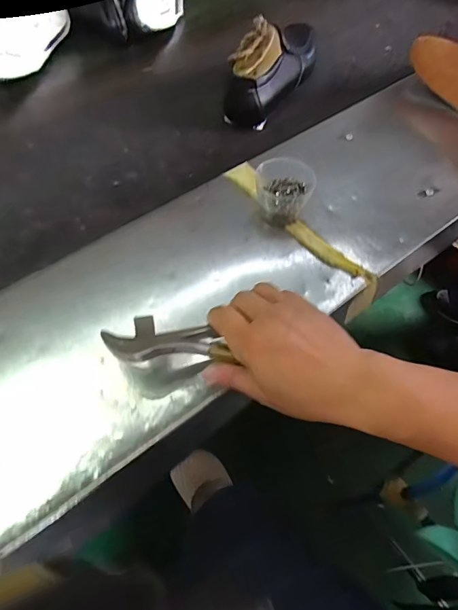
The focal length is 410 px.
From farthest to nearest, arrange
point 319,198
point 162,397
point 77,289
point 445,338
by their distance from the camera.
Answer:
1. point 445,338
2. point 319,198
3. point 77,289
4. point 162,397

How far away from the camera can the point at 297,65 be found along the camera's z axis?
25.05 inches

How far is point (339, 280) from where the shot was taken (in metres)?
0.42

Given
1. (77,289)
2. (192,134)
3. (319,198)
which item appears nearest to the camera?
(77,289)

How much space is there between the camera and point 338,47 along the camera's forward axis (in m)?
0.73

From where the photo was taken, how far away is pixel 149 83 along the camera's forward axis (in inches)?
27.37

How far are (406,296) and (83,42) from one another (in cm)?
104.7

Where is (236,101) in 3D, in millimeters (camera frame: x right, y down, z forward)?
(10, -294, 596)

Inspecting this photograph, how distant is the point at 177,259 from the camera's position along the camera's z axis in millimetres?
439

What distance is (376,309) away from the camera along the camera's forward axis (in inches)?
49.26

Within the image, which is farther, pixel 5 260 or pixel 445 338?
pixel 445 338

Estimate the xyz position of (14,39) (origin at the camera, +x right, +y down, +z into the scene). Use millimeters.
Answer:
(-340, -422, 654)

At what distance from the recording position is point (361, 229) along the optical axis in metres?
0.46

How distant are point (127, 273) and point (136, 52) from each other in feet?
1.82

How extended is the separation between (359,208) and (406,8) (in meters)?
0.64

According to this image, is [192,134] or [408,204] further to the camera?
[192,134]

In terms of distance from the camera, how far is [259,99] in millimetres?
596

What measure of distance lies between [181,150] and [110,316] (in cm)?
30.6

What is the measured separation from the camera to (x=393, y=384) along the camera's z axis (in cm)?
28.3

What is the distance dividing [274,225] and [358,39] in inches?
20.62

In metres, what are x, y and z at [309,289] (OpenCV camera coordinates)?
(0.082, -0.016, 0.418)

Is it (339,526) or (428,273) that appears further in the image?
(428,273)

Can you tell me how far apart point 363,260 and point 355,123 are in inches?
9.28
